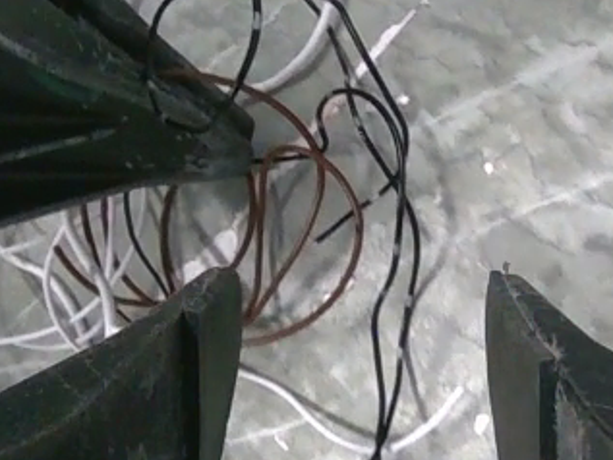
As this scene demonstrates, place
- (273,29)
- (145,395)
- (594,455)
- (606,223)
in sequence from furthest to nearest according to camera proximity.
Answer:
(273,29)
(606,223)
(145,395)
(594,455)

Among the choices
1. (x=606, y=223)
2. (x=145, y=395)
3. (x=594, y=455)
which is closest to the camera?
(x=594, y=455)

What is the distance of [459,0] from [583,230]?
63mm

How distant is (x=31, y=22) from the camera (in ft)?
0.52

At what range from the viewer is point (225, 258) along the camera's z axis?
0.23 metres

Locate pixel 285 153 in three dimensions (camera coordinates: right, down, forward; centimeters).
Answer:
(-0.5, -2.0, 22.4)

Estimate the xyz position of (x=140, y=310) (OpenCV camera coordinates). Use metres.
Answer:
(-0.047, 0.023, 0.251)

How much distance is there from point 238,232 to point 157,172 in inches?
1.32

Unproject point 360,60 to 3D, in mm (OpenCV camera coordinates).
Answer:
(14, -43, 213)

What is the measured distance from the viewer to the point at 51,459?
0.07 metres

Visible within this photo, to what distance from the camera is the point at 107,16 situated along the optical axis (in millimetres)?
182

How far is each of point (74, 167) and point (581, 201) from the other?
115 millimetres

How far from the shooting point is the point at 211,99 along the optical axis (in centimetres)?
20.4

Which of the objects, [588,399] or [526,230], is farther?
[526,230]

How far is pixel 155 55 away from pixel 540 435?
13.1 centimetres

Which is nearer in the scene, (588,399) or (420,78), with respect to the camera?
(588,399)

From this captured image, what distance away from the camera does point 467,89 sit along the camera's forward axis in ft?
0.64

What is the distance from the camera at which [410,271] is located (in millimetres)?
202

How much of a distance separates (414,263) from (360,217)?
2.0 cm

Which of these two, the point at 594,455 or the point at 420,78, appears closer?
the point at 594,455

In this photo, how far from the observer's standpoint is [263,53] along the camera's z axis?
230mm

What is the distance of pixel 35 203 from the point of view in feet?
0.65

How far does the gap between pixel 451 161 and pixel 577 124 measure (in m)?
0.03
